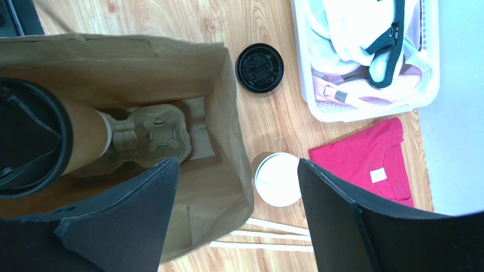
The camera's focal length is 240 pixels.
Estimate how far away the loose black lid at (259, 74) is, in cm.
44.2
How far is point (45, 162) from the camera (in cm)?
17.3
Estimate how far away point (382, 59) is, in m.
0.460
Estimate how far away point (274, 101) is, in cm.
49.8
